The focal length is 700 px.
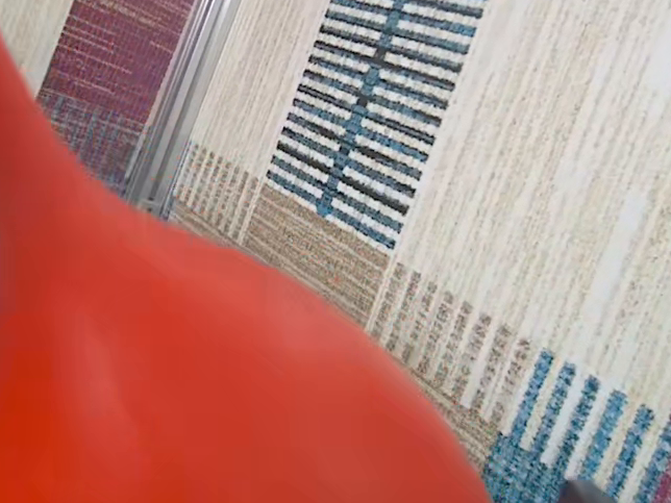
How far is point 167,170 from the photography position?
0.753 m

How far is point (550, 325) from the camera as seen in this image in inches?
19.65

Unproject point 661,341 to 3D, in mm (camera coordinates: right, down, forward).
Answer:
(180, 42, 460)

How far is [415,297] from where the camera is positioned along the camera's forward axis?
561mm

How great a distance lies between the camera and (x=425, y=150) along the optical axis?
0.562 meters

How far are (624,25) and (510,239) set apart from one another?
5.85 inches

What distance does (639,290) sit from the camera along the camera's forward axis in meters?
0.467

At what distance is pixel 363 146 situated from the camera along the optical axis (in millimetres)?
600

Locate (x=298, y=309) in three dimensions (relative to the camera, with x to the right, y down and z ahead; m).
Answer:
(-0.005, 0.006, 0.086)

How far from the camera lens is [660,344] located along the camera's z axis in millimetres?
460

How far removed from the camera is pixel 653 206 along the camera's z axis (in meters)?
0.463

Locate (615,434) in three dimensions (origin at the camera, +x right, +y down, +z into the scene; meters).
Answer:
(0.157, 0.094, 0.473)

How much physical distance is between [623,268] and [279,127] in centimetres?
31.7

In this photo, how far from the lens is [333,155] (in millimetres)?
620
